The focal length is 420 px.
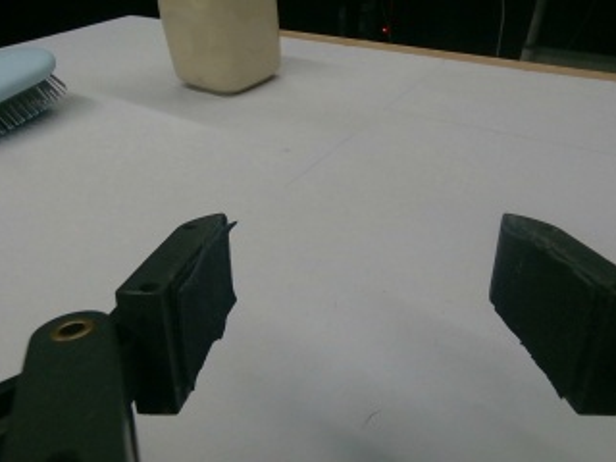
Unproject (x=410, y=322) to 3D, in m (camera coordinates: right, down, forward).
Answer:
(0.042, 0.037, 0.166)

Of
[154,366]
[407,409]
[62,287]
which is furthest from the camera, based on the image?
[62,287]

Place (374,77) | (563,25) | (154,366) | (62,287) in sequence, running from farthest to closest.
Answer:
1. (563,25)
2. (374,77)
3. (62,287)
4. (154,366)

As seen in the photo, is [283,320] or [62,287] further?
[62,287]

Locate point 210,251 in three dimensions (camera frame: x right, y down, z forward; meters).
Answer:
(-0.020, 0.004, 0.087)

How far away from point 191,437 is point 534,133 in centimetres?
28.3

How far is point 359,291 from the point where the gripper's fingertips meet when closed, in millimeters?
71

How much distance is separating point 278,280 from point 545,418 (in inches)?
4.51

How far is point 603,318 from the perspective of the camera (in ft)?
0.23

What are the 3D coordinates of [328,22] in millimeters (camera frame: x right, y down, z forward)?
(88, -894, 1781)

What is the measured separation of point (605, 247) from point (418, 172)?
0.11 metres

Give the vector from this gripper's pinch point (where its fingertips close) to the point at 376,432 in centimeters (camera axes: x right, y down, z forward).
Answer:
(0.8, 5.6, 2.1)

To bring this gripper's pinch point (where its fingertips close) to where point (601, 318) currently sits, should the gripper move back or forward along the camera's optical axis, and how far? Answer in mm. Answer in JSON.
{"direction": "back", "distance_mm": 42}

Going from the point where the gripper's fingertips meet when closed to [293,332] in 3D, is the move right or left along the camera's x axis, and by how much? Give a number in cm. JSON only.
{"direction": "left", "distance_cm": 2.0}

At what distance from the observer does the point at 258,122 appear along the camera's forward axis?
0.33 metres

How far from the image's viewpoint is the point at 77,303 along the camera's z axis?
18.7 cm

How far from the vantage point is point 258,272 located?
0.19 meters

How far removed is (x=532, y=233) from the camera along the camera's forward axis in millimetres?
90

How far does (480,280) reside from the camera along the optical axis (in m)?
0.18

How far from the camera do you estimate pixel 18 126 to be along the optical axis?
331 millimetres

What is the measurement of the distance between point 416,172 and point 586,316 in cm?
18.9

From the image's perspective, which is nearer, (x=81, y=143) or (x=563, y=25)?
(x=81, y=143)

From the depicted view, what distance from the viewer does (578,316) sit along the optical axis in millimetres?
75

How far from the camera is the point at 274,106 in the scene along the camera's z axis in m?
0.35

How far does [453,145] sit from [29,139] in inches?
12.24

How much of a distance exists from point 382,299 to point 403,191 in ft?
0.28

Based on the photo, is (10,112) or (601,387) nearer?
(601,387)
